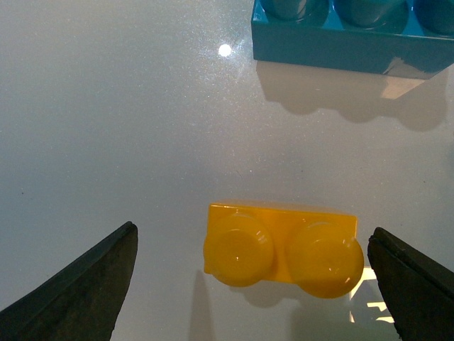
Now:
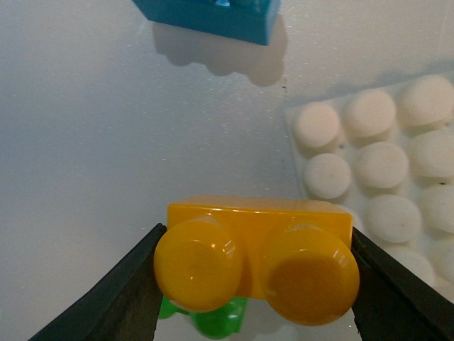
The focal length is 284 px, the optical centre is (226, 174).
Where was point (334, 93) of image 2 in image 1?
out of view
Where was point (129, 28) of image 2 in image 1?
[224, 71]
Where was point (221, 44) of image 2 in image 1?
[355, 82]
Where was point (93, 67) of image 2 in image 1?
[179, 125]
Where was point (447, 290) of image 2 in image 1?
out of view
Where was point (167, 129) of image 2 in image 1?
[295, 199]
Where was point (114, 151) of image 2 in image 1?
hidden
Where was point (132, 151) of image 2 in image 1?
hidden
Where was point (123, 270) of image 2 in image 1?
on the gripper
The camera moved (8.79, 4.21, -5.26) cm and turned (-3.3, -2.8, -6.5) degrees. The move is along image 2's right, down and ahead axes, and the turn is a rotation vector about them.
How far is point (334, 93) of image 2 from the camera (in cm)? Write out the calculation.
Same point in image 1: out of view, so can't triangulate
Depth by eye ~ 18.8 cm
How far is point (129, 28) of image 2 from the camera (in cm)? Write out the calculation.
Same point in image 1: (224, 71)
Lens distortion: small
Corrected for the turn = (224, 71) rotated by (3.3, 2.8, 6.5) degrees = (251, 53)
Parallax in x = 251 - 129 = 122 px
Pixels from centre = 251 - 226 = 25 px
Depth = (focal length * move right - pixels from centre * move ahead) / parallax = (284 * 8.79 - 25 * (-5.26)) / 122 = (2496.36 - (-131.5)) / 122 = 2627.86 / 122 = 21.5 cm
